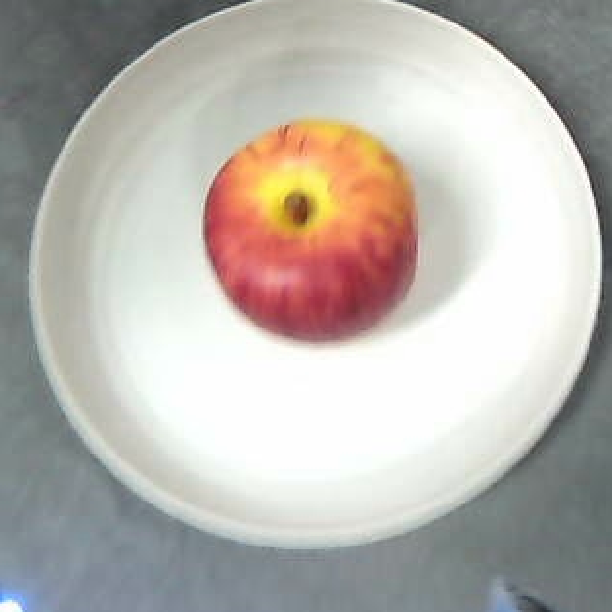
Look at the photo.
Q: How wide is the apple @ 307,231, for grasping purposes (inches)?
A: 2.6
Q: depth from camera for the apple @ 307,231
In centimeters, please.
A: 26.9
